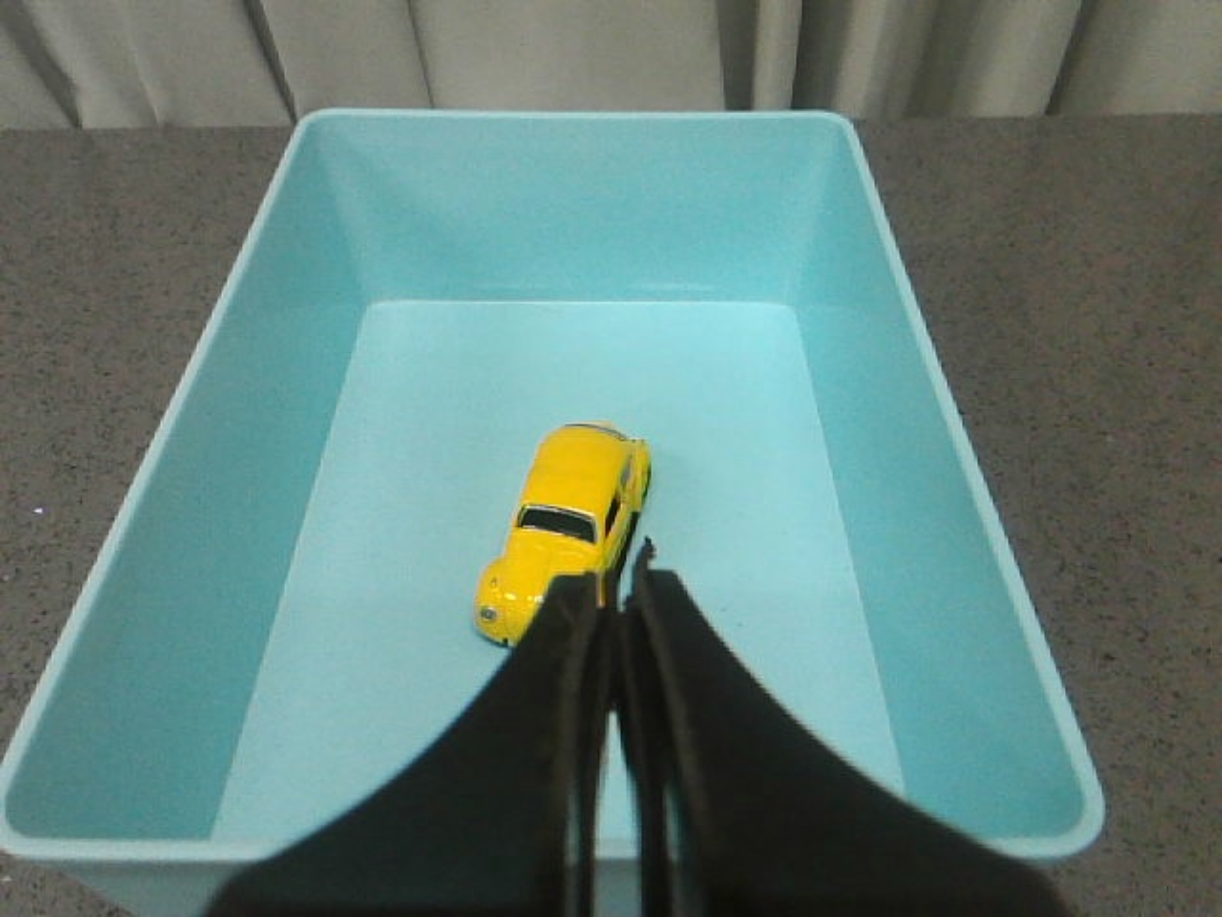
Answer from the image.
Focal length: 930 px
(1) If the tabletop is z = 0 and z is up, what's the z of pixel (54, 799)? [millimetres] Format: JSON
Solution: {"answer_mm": 88}
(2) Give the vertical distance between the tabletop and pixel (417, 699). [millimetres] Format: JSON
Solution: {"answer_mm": 0}
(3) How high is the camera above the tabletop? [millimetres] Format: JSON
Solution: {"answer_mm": 301}
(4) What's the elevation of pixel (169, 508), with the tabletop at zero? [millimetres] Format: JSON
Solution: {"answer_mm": 92}
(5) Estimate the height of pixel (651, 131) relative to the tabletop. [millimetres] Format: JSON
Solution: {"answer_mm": 100}
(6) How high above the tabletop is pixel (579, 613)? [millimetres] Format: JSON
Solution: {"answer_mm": 210}
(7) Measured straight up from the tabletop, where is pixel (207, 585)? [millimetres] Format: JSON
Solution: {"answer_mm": 58}
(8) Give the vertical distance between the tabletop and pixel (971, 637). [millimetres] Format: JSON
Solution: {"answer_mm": 75}
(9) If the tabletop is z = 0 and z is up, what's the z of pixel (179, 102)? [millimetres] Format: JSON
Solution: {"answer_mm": 21}
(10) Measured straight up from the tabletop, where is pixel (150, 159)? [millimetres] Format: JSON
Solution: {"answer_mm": 0}
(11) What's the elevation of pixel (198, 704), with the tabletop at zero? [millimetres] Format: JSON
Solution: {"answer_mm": 38}
